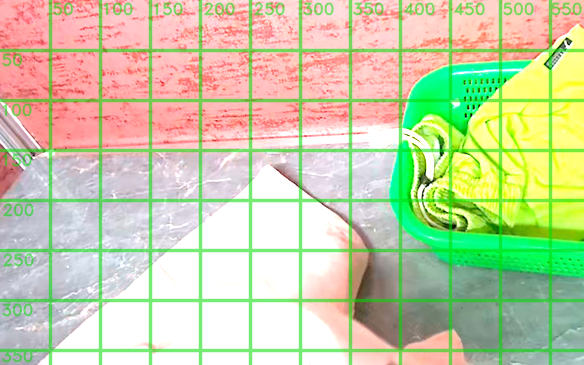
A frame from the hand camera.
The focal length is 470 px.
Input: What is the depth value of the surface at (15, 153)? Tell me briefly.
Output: Estimated at 94.7 centimetres.
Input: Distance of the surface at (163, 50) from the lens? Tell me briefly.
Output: 71.0 centimetres or so.
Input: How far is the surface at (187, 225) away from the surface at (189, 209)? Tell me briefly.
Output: 2.7 centimetres
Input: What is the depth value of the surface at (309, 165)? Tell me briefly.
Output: The camera is 69.9 centimetres from the surface at (309, 165).
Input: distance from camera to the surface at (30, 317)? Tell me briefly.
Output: Somewhere near 66.4 centimetres.
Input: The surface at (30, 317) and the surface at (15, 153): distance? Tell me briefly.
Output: 40.7 centimetres
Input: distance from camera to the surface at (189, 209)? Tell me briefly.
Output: I'd say 71.0 centimetres.
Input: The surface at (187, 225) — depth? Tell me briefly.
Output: Looks like 69.2 centimetres.
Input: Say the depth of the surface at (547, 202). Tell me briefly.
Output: Its depth is about 49.1 centimetres.
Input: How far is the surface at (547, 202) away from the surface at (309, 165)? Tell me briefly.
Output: They're about 32.8 centimetres apart.
